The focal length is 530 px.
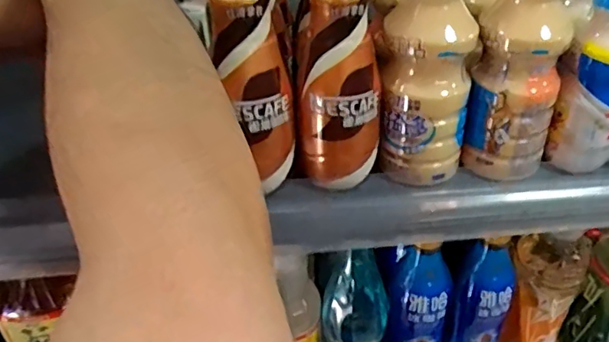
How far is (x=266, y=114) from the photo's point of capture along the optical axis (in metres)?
0.33

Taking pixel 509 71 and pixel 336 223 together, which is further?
pixel 336 223

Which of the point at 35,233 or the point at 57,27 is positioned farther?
the point at 35,233

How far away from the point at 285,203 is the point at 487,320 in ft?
0.86

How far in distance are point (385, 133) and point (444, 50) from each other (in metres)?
0.08

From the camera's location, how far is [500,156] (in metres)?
0.37

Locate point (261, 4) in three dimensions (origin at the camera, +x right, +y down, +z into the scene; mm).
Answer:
(-24, -96, 309)

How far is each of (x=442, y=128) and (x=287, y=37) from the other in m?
0.13

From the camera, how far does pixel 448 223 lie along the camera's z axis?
0.37 metres

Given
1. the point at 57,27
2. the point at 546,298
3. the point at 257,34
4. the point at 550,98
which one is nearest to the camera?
the point at 57,27

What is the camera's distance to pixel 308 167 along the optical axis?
1.201 ft

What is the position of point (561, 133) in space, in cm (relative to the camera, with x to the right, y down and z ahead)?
(18.9, -2.8, 37.1)

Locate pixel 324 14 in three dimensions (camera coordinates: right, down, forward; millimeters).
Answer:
(13, -93, 314)

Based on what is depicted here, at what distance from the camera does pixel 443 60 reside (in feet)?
1.06

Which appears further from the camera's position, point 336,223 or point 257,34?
point 336,223

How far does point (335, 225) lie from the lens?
37.1 centimetres

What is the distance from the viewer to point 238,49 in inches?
12.39

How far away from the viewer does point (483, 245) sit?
1.588ft

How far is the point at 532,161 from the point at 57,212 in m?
0.32

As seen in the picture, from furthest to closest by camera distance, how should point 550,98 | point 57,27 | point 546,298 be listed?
point 546,298 → point 550,98 → point 57,27

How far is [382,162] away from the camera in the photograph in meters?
0.38

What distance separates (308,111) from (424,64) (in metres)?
0.08

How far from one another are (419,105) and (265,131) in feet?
0.33
